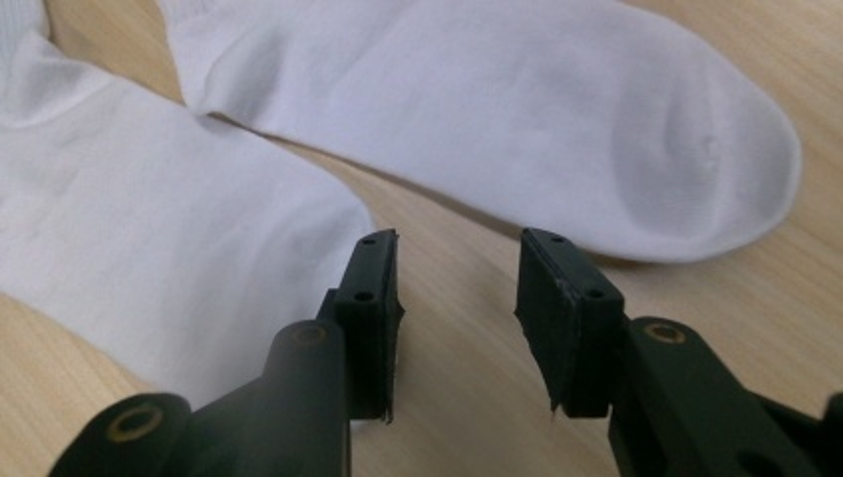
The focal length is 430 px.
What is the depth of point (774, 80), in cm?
13.9
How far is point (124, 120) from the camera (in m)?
0.150
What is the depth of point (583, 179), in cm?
13.8
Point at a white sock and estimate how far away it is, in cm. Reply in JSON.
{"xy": [179, 233], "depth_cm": 14.3}
